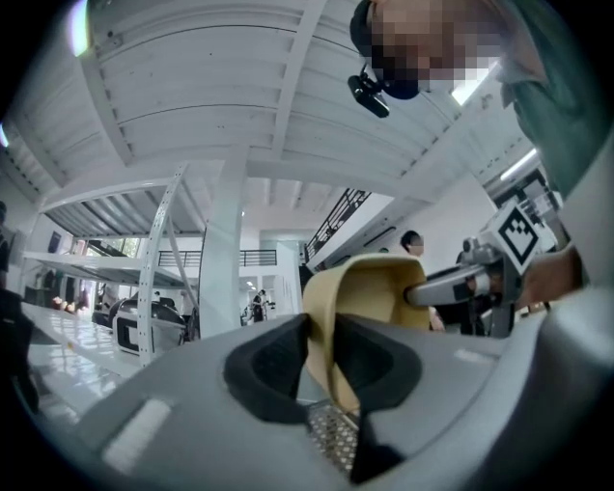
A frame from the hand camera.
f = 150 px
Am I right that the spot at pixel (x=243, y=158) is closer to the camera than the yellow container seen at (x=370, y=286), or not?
no
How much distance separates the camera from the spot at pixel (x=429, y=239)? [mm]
2643 mm
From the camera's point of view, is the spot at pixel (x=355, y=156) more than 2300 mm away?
no
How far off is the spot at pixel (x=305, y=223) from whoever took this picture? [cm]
777.6 cm
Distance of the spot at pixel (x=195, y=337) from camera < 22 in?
no
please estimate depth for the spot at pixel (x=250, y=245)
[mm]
6680 mm
